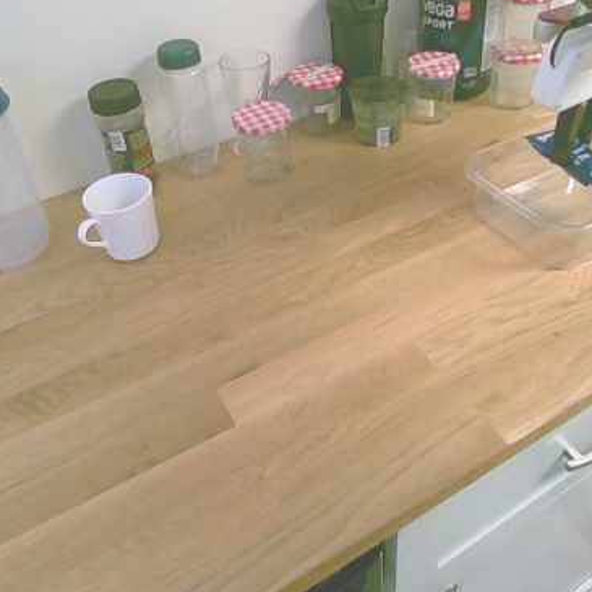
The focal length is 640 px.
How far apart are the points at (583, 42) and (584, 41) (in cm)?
0.4
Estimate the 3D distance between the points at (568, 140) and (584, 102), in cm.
5.1
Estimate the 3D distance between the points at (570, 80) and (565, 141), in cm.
11.8
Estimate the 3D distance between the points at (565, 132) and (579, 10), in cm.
14.0
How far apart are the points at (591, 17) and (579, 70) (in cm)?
5.3
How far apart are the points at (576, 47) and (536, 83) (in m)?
0.05
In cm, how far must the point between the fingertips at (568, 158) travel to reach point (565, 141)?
4.0
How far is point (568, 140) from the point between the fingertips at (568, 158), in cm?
4.4
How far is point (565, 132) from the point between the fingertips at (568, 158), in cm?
5.2
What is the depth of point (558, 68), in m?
0.64
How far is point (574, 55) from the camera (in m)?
0.63
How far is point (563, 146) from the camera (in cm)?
75.3
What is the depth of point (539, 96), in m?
0.67
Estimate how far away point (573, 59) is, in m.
0.63
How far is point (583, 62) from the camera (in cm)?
64.7
